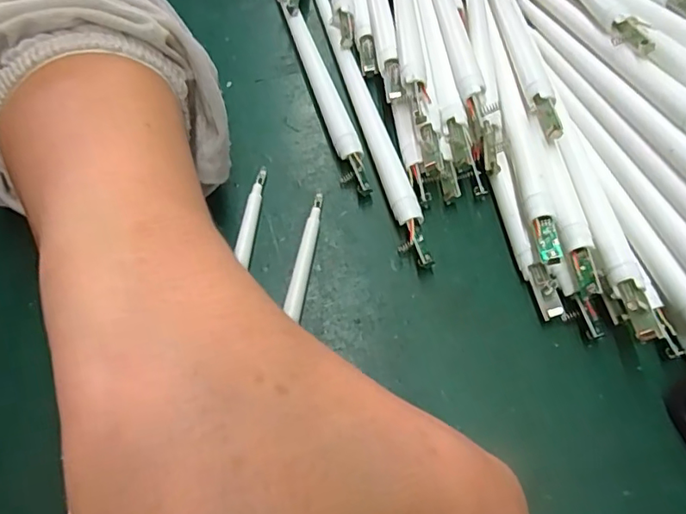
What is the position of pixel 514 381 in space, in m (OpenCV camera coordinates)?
(0.065, 0.047, 0.203)

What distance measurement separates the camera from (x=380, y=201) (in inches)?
9.19

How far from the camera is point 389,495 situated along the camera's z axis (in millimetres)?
85

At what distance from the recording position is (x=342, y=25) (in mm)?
269

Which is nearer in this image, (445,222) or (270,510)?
(270,510)

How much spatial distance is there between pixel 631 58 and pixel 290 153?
151 millimetres

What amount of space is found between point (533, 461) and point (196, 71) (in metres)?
0.179

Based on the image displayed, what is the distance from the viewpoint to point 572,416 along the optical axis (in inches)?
7.79

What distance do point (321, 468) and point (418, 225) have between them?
0.151 metres

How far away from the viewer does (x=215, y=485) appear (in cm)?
7.6

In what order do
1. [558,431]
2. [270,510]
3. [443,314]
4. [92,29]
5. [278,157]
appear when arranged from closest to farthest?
[270,510]
[92,29]
[558,431]
[443,314]
[278,157]

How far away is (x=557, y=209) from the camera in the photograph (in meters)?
0.209

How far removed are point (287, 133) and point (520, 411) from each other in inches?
6.14

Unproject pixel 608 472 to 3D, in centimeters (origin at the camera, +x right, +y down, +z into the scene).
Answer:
(9.3, 7.5, 18.9)

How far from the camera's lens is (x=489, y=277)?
222mm

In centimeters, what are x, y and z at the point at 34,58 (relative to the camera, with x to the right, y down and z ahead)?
(-8.8, -5.6, 14.9)

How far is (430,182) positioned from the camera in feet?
0.772

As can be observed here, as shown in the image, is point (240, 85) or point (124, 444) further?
point (240, 85)

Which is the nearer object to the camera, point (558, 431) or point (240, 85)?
point (558, 431)

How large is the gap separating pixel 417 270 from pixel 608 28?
0.137 metres

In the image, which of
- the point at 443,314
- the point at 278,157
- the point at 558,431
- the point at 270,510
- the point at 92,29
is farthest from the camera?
the point at 278,157

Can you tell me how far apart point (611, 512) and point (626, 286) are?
0.078 metres

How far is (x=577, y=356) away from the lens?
20.8cm
